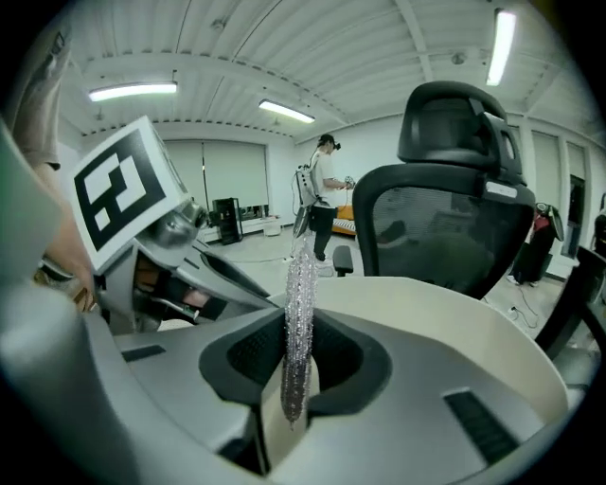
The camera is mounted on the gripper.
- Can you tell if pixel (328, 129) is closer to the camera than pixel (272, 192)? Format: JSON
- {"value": true}
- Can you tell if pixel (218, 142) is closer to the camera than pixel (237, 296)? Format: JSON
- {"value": false}
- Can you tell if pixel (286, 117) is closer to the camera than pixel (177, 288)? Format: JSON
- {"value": false}
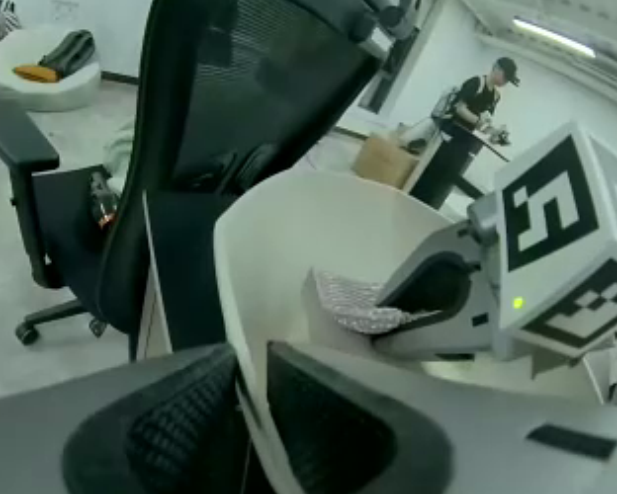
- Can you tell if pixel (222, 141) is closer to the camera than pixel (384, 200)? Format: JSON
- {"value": false}
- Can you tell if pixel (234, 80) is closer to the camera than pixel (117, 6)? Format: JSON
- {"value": true}
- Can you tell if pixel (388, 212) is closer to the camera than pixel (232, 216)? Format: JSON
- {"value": false}
